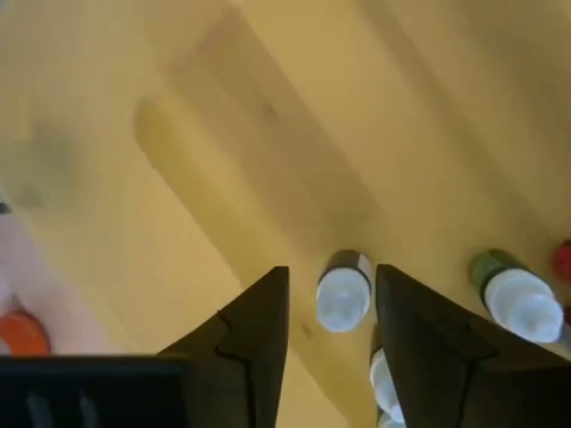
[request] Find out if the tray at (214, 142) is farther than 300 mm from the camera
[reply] No.
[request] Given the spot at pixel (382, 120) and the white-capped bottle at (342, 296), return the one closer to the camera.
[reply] The white-capped bottle at (342, 296).
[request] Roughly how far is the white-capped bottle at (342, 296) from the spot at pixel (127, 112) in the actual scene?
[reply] 119 mm.
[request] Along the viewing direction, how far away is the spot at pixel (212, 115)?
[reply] 157 mm.
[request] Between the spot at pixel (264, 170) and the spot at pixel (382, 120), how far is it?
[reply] 49 mm.
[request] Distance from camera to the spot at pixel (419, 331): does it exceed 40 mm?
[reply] Yes.
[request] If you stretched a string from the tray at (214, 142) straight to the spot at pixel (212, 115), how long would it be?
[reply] 10 mm.
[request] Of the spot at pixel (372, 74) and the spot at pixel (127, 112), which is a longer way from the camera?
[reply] The spot at pixel (127, 112).
